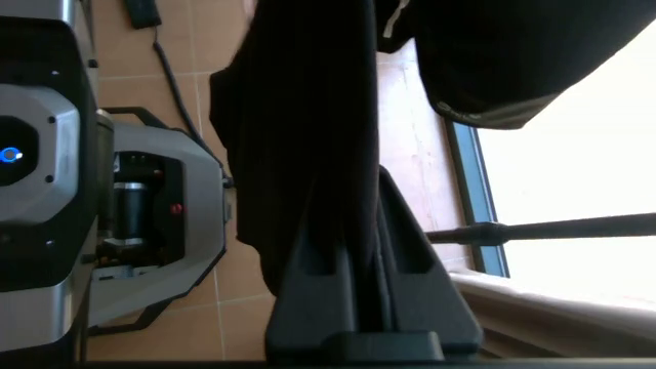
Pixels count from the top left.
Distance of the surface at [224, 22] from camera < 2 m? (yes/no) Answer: yes
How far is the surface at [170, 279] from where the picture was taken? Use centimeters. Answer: 86.4
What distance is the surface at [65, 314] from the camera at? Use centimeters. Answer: 29.2
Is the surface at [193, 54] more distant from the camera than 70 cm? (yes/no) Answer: yes
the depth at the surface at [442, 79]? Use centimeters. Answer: 54.9
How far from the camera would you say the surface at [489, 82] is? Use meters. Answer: 0.492
